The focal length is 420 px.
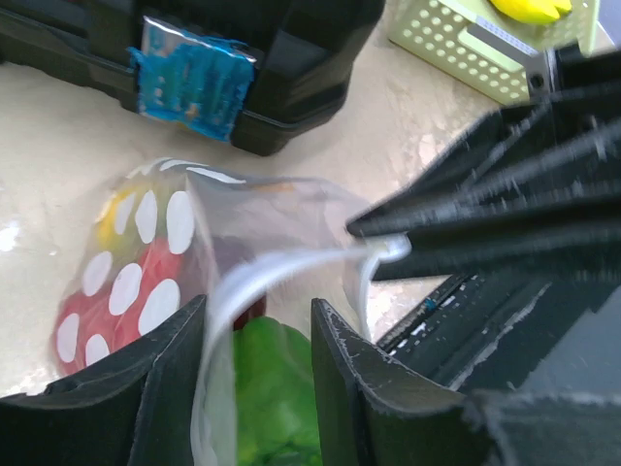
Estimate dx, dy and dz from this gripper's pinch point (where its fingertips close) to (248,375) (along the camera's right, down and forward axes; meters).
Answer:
(-0.016, 0.050, 0.072)

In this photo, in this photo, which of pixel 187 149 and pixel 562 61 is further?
pixel 187 149

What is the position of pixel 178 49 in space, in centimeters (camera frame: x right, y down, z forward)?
(-7.7, -10.6, 23.7)

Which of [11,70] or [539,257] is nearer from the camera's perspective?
[539,257]

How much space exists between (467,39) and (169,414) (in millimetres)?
469

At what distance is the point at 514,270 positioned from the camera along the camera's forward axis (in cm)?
13.2

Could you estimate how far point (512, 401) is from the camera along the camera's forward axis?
33mm

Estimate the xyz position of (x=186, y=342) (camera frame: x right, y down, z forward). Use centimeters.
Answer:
(-3.0, 2.6, 9.9)

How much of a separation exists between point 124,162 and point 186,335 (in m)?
0.290

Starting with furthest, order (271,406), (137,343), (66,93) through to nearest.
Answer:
(66,93) > (271,406) > (137,343)

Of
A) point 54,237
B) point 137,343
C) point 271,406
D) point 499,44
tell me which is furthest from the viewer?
point 499,44

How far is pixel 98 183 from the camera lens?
1.100 ft

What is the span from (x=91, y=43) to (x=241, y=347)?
0.199 metres

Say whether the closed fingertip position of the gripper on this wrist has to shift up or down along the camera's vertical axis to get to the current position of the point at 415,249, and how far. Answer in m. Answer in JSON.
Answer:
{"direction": "up", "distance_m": 0.020}

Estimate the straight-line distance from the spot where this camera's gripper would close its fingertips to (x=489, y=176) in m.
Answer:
0.092

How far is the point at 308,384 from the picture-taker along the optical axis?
8.62 inches

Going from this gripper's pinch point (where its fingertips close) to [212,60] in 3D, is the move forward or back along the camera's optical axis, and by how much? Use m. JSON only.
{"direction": "forward", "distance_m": 0.094}

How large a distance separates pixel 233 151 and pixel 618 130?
1.033 ft

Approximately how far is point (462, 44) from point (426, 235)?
0.389 metres

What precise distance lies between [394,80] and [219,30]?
0.906 feet

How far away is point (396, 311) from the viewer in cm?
40.7

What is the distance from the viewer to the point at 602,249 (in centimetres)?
12.1

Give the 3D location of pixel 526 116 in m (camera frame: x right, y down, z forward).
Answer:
(0.079, -0.042, 0.158)

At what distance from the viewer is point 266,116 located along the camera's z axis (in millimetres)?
278

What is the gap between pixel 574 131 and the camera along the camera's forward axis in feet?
0.483

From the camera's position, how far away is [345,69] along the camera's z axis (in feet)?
0.882

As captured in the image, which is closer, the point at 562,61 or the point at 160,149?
the point at 562,61
